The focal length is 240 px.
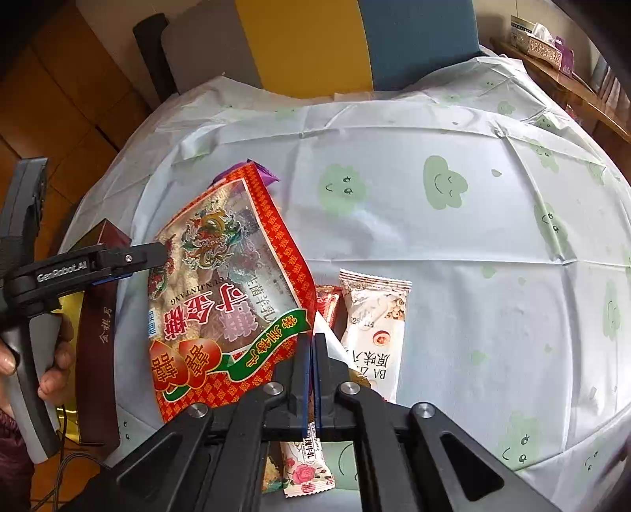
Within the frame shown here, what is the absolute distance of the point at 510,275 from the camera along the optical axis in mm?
142

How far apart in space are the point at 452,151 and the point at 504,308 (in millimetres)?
167

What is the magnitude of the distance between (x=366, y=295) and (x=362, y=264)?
0.03 m

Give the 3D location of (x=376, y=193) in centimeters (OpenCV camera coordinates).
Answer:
(5.9, -7.2, 20.0)

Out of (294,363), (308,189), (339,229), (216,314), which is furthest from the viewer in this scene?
(308,189)

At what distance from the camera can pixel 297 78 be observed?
23.89 inches

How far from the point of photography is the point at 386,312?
0.482ft

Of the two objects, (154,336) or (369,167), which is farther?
(369,167)

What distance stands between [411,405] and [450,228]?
13.7cm

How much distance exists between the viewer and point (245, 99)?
56.2 cm

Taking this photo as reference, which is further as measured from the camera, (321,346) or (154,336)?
(154,336)

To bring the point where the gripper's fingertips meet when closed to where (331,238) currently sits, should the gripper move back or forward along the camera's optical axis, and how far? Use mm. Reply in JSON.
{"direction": "forward", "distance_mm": 62}

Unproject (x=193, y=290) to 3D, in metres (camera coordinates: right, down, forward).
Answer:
(-0.073, 0.010, 0.140)

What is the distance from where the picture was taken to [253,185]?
16.1 centimetres

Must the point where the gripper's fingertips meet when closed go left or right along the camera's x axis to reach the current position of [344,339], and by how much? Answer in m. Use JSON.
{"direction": "right", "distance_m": 0.020}

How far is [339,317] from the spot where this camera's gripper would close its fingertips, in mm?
35

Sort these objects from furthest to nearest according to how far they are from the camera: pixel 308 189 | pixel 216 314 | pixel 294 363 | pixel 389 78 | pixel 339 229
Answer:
1. pixel 389 78
2. pixel 308 189
3. pixel 339 229
4. pixel 216 314
5. pixel 294 363

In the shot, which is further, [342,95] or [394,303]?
[342,95]

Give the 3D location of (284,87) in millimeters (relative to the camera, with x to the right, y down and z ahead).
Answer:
(-86, -639, 641)

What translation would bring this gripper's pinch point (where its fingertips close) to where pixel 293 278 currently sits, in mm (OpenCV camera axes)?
(-10, -35, 7)

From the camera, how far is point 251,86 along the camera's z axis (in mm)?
607

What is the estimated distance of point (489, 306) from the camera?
0.458 feet

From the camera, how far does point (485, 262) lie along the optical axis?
152 millimetres

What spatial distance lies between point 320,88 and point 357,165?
65.6 cm

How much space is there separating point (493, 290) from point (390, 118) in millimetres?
224

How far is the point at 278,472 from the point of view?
0.381 feet

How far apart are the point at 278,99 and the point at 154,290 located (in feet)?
2.39
